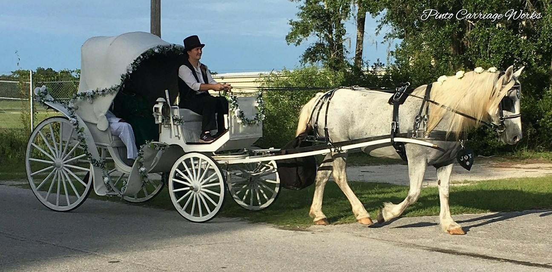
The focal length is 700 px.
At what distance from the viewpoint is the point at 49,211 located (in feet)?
32.5

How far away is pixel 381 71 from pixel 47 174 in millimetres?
11580

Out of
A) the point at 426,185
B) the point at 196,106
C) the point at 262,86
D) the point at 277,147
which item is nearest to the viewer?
the point at 196,106

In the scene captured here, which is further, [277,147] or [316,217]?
[277,147]

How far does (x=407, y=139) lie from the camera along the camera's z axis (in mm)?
8062

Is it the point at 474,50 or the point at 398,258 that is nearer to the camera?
the point at 398,258

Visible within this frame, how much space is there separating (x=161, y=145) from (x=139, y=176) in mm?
494

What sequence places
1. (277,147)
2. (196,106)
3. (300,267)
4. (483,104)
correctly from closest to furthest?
(300,267)
(483,104)
(196,106)
(277,147)

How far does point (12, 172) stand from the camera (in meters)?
15.7

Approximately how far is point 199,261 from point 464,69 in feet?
50.7

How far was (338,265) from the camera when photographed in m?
6.43

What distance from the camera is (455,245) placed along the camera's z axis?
24.5 ft

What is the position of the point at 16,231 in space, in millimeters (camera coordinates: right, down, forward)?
(-3050, 1125, 8250)

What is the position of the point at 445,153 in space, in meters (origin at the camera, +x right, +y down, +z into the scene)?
(1.96, 0.20, 8.12)

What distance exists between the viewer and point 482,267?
6.37 m

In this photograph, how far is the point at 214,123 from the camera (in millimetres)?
9180

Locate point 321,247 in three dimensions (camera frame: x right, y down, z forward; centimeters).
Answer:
(47, 117, 729)

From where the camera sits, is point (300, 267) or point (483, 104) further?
point (483, 104)

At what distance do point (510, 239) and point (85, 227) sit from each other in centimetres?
501

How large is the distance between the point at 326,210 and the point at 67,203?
365cm

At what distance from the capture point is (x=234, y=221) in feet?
30.0

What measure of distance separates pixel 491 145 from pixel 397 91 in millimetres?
12299

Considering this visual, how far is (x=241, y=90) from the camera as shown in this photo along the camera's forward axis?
28531 mm
